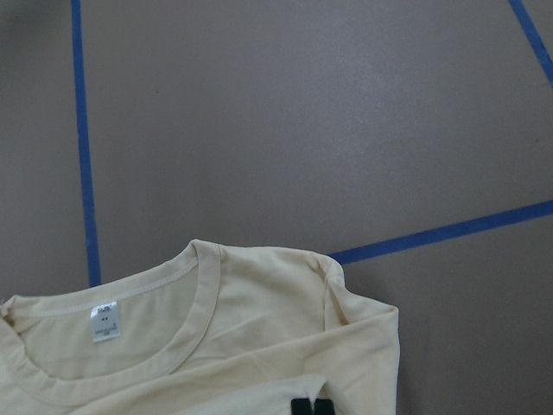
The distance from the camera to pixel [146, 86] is 0.368 metres.
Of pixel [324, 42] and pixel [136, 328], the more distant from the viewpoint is pixel [324, 42].
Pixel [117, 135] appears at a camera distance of 0.356 metres.
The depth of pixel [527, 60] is 0.324 metres.
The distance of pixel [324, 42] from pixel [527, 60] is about 0.167 metres.
